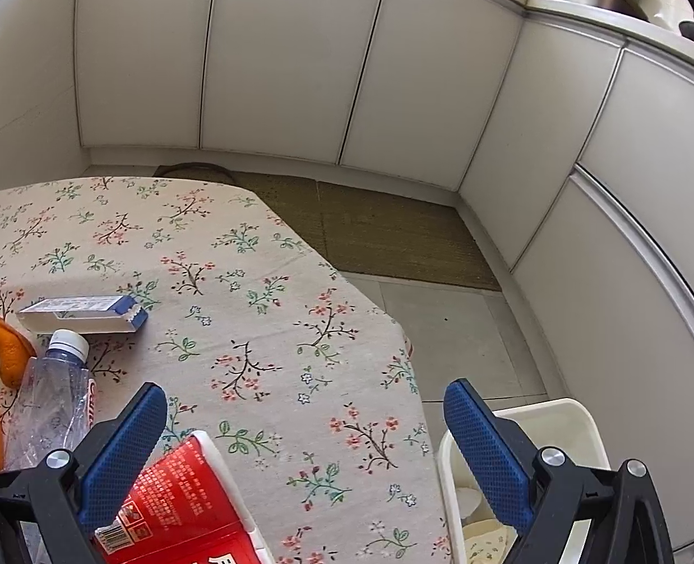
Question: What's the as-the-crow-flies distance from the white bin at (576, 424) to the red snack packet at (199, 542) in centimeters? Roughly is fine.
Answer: 38 centimetres.

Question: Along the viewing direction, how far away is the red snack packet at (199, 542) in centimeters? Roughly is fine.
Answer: 13 centimetres.

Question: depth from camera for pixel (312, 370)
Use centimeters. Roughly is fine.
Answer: 27 centimetres.

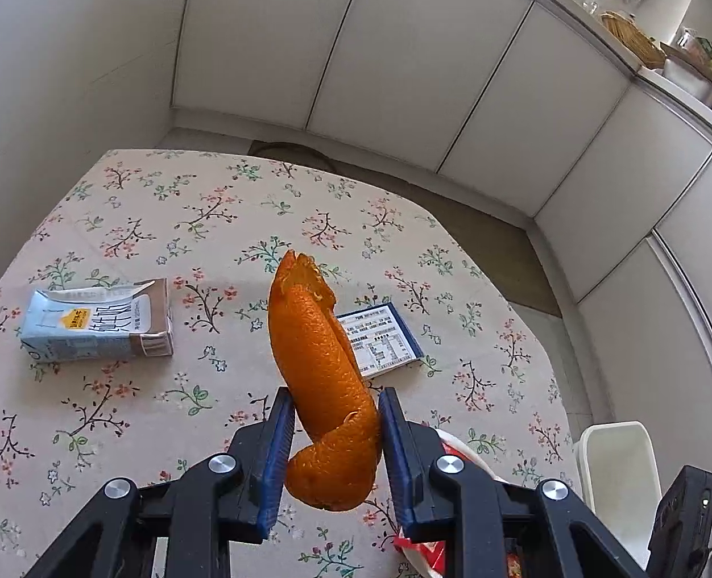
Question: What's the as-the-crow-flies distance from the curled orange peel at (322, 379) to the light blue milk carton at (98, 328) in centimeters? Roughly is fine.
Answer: 19 centimetres.

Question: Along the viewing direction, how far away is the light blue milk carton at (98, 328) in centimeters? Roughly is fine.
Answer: 19 centimetres.

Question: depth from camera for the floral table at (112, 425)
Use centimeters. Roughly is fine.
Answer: 18 centimetres.

